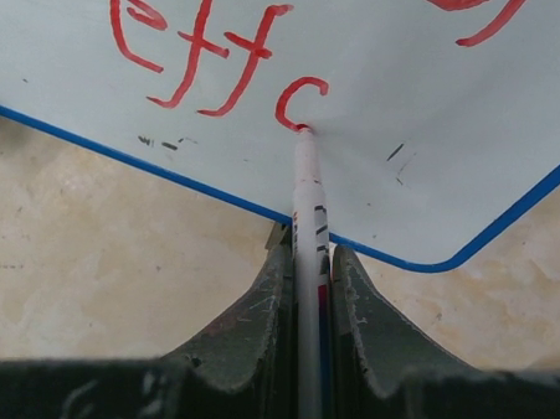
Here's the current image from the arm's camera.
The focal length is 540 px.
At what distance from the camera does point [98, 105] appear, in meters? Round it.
0.21 m
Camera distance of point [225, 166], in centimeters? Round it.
22 cm
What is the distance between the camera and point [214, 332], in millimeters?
84 mm
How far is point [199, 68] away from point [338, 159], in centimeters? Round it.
6 cm
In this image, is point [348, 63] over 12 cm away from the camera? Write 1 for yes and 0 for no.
1
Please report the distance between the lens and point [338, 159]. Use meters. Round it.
0.19 m
